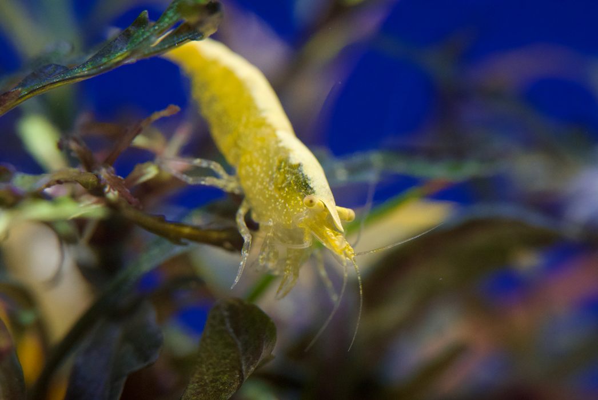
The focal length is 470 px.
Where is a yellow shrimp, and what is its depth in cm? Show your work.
Position in the image: (262, 163)
Opposite edges: (197, 43), (360, 314)
Apparent span = √((360 − 197)² + (314 − 43)²) = 316 px
True span ≈ 1.9 cm
Distance from the camera = focal length × true span / apparent span = 470 × 1.9 / 316 = 2.8 cm
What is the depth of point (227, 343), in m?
0.020
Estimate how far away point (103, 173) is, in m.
0.022
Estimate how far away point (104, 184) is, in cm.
2.2
